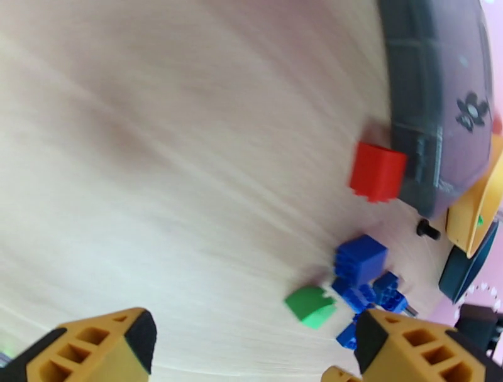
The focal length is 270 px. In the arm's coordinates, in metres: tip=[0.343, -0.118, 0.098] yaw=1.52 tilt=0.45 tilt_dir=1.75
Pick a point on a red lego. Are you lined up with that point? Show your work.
Red lego: pixel (380, 166)
Spot straight below the gripper: (195, 224)
Error right in the picture ≈ 0.129 m
Error up in the picture ≈ 0.034 m
Picture right, in the arm's axes = (cos(yaw), sin(yaw)) = (cos(1.52), sin(1.52)) = (0.051, 0.999)
Picture up, in the arm's axes = (-sin(yaw), cos(yaw)) = (-0.999, 0.051)
Move = error right × picture right + error up × picture up = 0.129 × (0.051, 0.999) + 0.034 × (-0.999, 0.051) = (-0.027, 0.131) m
Target = tip + move = (0.343, -0.118) + (-0.027, 0.131) = (0.316, 0.013) m
Length of the move = √((-0.027)² + 0.131²) = 0.134 m
Lined up (within 0.02 m)? 0.134 ≥ 0.02, so no
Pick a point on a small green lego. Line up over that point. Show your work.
Small green lego: pixel (313, 308)
Spot straight below the gripper: (195, 224)
Error right in the picture ≈ 0.087 m
Error up in the picture ≈ -0.090 m
Picture right, in the arm's axes = (cos(yaw), sin(yaw)) = (cos(1.52), sin(1.52)) = (0.051, 0.999)
Picture up, in the arm's axes = (-sin(yaw), cos(yaw)) = (-0.999, 0.051)
Move = error right × picture right + error up × picture up = 0.087 × (0.051, 0.999) + (-0.090) × (-0.999, 0.051) = (0.094, 0.082) m
Target = tip + move = (0.343, -0.118) + (0.094, 0.082) = (0.437, -0.036) m
Length of the move = √(0.094² + 0.082²) = 0.125 m
Lined up before the move (within 0.02 m)? 0.125 ≥ 0.02, so no
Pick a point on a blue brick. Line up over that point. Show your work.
Blue brick: pixel (360, 257)
Spot straight below the gripper: (195, 224)
Error right in the picture ≈ 0.132 m
Error up in the picture ≈ -0.050 m
Picture right, in the arm's axes = (cos(yaw), sin(yaw)) = (cos(1.52), sin(1.52)) = (0.051, 0.999)
Picture up, in the arm's axes = (-sin(yaw), cos(yaw)) = (-0.999, 0.051)
Move = error right × picture right + error up × picture up = 0.132 × (0.051, 0.999) + (-0.050) × (-0.999, 0.051) = (0.057, 0.129) m
Target = tip + move = (0.343, -0.118) + (0.057, 0.129) = (0.400, 0.011) m
Length of the move = √(0.057² + 0.129²) = 0.141 m
Lined up before the move (within 0.02 m)? 0.141 ≥ 0.02, so no
